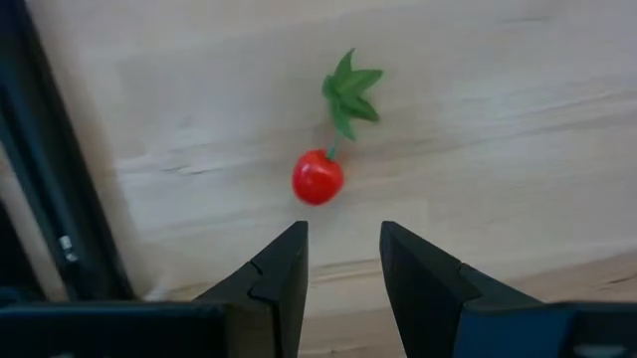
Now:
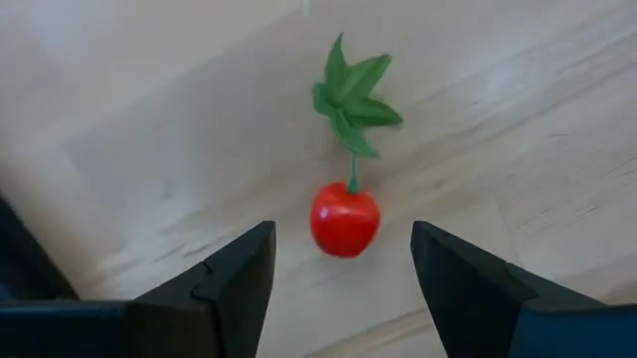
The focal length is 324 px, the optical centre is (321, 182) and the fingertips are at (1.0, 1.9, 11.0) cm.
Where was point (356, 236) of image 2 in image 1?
[324, 191]
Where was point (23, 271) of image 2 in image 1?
[59, 149]
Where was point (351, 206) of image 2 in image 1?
[326, 169]
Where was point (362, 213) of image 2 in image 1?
[333, 176]
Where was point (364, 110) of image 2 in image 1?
[355, 105]
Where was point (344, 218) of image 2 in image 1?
[320, 176]
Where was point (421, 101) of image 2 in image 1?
[396, 110]
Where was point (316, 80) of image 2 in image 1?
[328, 74]
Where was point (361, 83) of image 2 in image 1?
[358, 85]
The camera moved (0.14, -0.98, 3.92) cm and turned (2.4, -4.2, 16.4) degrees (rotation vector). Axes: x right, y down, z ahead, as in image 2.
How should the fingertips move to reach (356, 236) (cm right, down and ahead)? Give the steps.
In image 1: (324, 191)
Lens distortion: small
With the camera's turn undone = (324, 191) rotated by (-2.4, 4.2, -16.4) degrees = (352, 200)
Parallax in y = 200 - 236 = -36 px
Pixels from centre = 200 - 182 = 18 px
Depth = (focal length * move down - pixels from centre * move ahead) / parallax = (324 * (-0.98) - 18 * 3.92) / (-36) = (-317.52 - 70.56) / (-36) = -388.08 / (-36) = 10.8 cm
Right of the camera = (x - centre x) * depth / focal length = (356 - 321) * 10.8 / 324 = 1.2 cm
Down from the camera = (y - centre y) * depth / focal length = (236 - 182) * 10.8 / 324 = 1.8 cm
From the fingertips = (right, down, depth) - fingertips = (1.2, 1.8, 10.8) - (1.0, 1.9, 11.0) = (0.2, -0.1, -0.2) cm
Between the fingers? yes
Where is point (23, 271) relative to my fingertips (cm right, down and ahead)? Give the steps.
In image 1: (59, 149)
Lens distortion: small
With the camera's turn undone = (59, 149) rotated by (-2.4, 4.2, -16.4) degrees = (99, 232)
Parallax in x = 99 - 23 = 76 px
Pixels from centre = 99 - 321 = -222 px
Depth = (focal length * move right - pixels from centre * move ahead) / parallax = (324 * 0.14 - (-222) * 3.92) / 76 = (45.36 - (-870.24)) / 76 = 915.6 / 76 = 12.0 cm
Right of the camera: about -11.2 cm
Down from the camera: about 3.4 cm
From the fingertips = (right, down, depth) - fingertips = (-11.2, 3.4, 12.0) - (1.0, 1.9, 11.0) = (-12.2, 1.5, 1.0) cm
Between the fingers? no
